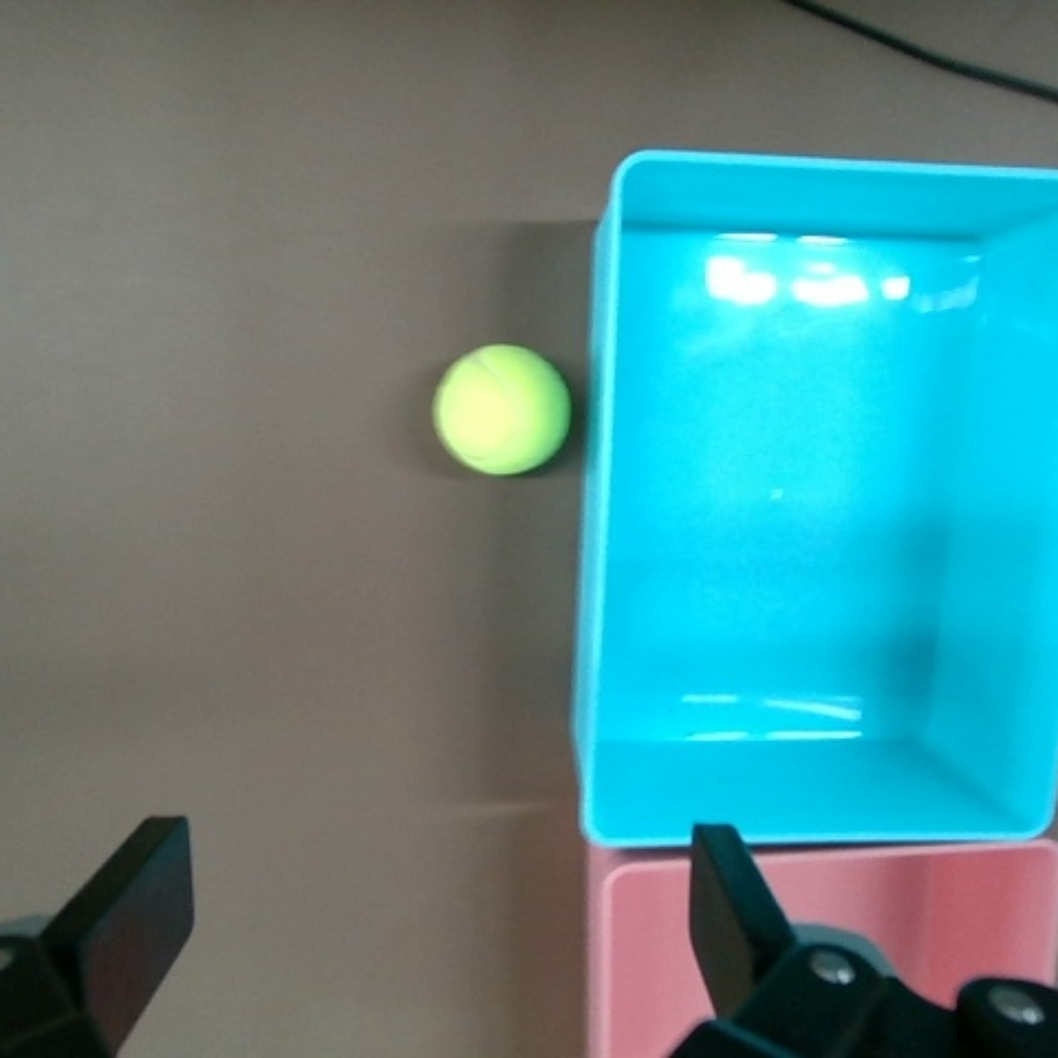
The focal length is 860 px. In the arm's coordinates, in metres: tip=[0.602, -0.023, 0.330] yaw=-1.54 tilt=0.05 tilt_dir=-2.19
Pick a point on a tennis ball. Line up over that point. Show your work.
Tennis ball: at (501, 397)
Going straight down, the gripper lands at: (457, 555)
Offset right in the image ≈ 0.024 m
Offset up in the image ≈ 0.088 m
Image right, in the arm's axes = (cos(yaw), sin(yaw)) = (cos(-1.54), sin(-1.54)) = (0.031, -1.000)
Image up, in the arm's axes = (-sin(yaw), cos(yaw)) = (1.000, 0.031)
Move = offset right × image right + offset up × image up = 0.024 × (0.031, -1.000) + 0.088 × (1.000, 0.031) = (0.089, -0.021) m
Goal = tip + move = (0.602, -0.023) + (0.089, -0.021) = (0.691, -0.044) m
Length of the move = √(0.089² + (-0.021)²) = 0.091 m
Already lined up (within 0.02 m)? 0.091 ≥ 0.02, so no
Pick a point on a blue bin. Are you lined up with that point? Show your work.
Blue bin: at (858, 362)
Going straight down, the gripper lands at: (457, 555)
Offset right in the image ≈ 0.230 m
Offset up in the image ≈ 0.106 m
Image right, in the arm's axes = (cos(yaw), sin(yaw)) = (cos(-1.54), sin(-1.54)) = (0.031, -1.000)
Image up, in the arm's axes = (-sin(yaw), cos(yaw)) = (1.000, 0.031)
Move = offset right × image right + offset up × image up = 0.230 × (0.031, -1.000) + 0.106 × (1.000, 0.031) = (0.113, -0.227) m
Goal = tip + move = (0.602, -0.023) + (0.113, -0.227) = (0.715, -0.250) m
Length of the move = √(0.113² + (-0.227)²) = 0.254 m
Lined up (within 0.02 m)? 0.254 ≥ 0.02, so no
